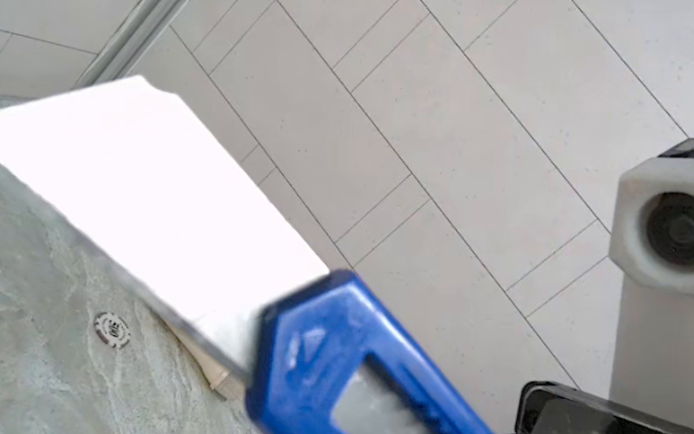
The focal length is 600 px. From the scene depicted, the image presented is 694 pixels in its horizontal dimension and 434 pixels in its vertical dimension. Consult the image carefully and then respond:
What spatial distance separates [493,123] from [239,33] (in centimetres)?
34.8

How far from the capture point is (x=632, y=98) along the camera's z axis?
0.666m

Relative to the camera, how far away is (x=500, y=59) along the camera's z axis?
0.701m

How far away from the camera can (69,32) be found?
0.746 m

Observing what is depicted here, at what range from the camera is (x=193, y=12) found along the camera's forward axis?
31.81 inches

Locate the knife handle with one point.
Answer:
(389, 425)

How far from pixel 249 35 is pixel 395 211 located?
0.290m

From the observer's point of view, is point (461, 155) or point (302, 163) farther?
point (302, 163)

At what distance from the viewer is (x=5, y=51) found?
69.9 cm

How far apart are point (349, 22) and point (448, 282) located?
32.5cm

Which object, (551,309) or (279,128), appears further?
(279,128)

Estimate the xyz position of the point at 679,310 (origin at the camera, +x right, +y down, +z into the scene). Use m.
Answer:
(0.099, 0.026, 0.183)

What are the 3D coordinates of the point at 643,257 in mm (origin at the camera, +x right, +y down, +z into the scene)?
(88, 12, 183)

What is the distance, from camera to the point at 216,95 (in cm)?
81.3

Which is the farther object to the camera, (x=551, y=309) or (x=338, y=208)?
(x=338, y=208)

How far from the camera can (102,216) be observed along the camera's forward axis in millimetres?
73

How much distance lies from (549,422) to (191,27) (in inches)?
29.41

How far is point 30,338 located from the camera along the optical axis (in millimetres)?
529
